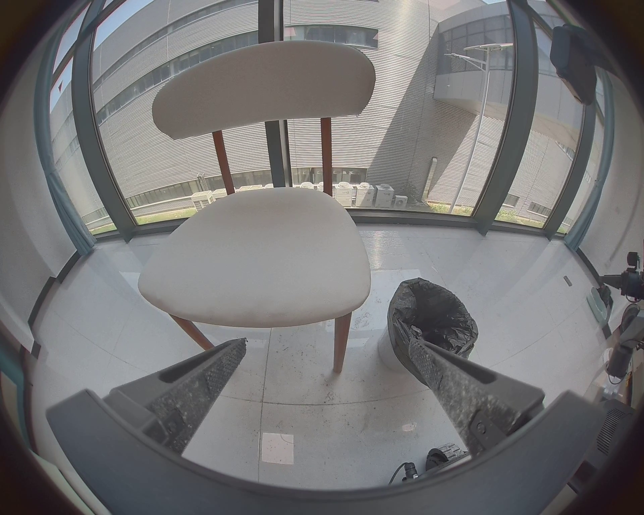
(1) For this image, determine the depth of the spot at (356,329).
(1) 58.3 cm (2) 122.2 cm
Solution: 1
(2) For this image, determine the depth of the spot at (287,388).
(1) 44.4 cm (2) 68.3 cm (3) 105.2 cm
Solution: 1
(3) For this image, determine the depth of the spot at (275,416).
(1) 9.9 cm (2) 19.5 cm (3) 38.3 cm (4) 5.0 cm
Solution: 3
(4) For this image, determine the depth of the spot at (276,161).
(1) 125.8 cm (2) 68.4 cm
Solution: 2
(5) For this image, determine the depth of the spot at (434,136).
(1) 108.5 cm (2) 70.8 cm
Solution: 2
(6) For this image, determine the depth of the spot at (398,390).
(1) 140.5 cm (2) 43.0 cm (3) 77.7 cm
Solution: 2
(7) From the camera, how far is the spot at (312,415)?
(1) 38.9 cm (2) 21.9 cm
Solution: 1
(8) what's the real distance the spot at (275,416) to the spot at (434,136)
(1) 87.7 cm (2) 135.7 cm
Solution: 2
